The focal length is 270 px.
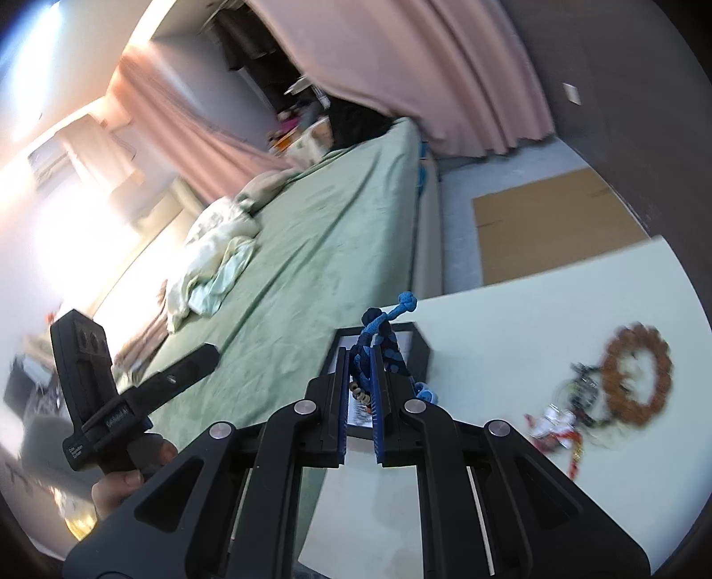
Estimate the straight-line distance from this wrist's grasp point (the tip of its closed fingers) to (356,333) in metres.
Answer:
0.193

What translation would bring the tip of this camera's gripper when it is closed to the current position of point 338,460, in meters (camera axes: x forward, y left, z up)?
(-0.063, 0.006, -0.013)

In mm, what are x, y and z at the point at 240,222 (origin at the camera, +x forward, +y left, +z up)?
(1194, 554, 300)

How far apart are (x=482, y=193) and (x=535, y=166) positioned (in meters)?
0.358

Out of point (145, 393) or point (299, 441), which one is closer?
point (299, 441)

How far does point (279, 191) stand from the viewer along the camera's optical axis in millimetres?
1675

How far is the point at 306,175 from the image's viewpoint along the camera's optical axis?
1.540 metres

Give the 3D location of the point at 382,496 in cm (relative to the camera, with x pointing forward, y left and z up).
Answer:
(21.0, -2.5, -20.8)

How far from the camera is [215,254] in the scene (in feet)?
3.291

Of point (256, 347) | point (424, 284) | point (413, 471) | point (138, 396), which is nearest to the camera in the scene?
point (138, 396)

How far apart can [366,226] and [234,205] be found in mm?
1130

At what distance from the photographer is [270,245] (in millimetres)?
971

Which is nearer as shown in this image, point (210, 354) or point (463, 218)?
point (210, 354)

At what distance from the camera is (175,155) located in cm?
176.7

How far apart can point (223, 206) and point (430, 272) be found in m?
1.254

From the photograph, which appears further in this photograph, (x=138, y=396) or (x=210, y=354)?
(x=210, y=354)

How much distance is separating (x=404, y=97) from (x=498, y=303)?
1402 mm

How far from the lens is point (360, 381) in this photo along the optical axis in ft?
0.392

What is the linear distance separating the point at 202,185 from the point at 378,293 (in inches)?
87.73

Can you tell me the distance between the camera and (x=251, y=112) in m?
1.956

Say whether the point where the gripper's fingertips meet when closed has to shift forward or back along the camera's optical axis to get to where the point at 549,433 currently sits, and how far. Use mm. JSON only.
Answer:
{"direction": "forward", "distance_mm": 33}

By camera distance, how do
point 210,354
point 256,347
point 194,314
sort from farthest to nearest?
point 194,314 > point 256,347 > point 210,354

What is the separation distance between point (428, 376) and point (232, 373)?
1.372ft

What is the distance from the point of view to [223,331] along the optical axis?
2.262ft

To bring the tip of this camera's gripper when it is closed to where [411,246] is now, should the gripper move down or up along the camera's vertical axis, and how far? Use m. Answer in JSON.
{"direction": "up", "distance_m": 0.134}

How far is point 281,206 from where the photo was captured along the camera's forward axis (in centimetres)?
135.3

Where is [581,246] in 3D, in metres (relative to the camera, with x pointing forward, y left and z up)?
(0.701, -0.774, 0.134)
